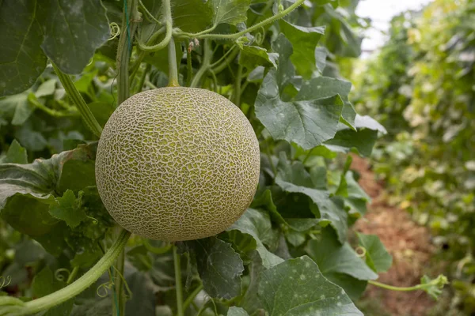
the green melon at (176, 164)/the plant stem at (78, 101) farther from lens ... the plant stem
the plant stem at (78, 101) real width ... 0.010 m
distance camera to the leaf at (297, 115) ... 0.685 m
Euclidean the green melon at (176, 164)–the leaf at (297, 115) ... 0.167 m
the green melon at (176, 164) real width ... 0.145 m
